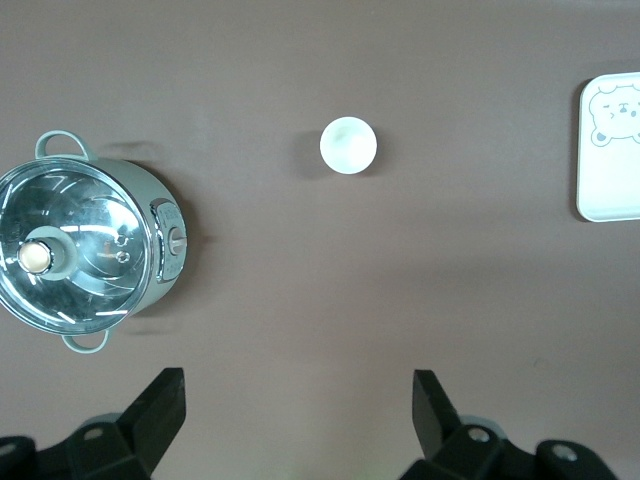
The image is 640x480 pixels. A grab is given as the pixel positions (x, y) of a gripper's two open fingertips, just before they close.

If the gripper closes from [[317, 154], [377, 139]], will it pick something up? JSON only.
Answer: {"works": true}

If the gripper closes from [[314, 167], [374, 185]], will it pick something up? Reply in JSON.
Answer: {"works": false, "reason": "slips"}

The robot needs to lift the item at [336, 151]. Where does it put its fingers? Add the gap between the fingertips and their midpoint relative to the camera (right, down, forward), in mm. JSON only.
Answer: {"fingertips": [[318, 137], [376, 157]], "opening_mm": 90, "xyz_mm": [36, -140, 562]}

